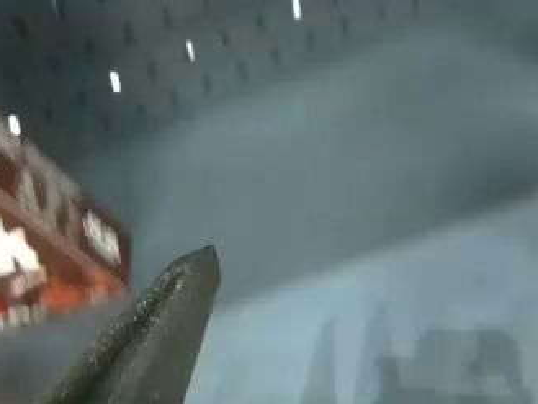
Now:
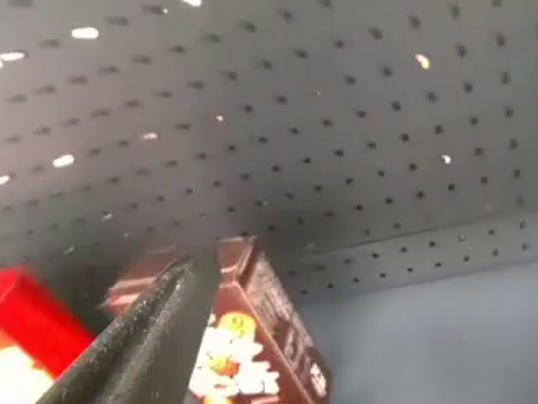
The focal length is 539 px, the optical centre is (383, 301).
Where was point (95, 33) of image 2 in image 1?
out of view
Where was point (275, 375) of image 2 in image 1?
[19, 235]
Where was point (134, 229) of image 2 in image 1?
out of view
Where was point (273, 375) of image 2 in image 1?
[17, 236]
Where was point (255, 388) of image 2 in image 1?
[5, 264]
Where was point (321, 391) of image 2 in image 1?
[111, 252]
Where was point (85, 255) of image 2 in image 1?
out of view
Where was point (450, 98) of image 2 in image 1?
out of view
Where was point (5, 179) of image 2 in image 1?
out of view
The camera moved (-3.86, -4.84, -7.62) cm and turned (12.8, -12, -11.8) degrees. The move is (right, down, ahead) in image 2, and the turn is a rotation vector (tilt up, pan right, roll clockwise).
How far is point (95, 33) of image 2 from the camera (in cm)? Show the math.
Same point in image 1: out of view, so can't triangulate
Depth by eye ≈ 33.5 cm
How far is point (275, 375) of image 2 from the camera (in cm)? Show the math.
Same point in image 1: (19, 235)
Lens distortion: small
Without the rotation = (19, 235) rotated by (-12.8, 12, 11.8) degrees = (175, 302)
Disparity in x = 175 − 275 = -100 px
Pixels from centre = 175 − 383 = -208 px
Depth = (focal length × move right − pixels from centre × move ahead) ÷ disparity = (539 × (-3.86) − (-208) × (-7.62)) ÷ (-100) = (-2080.54 − 1584.96) ÷ (-100) = -3665.5 ÷ (-100) = 36.7 cm
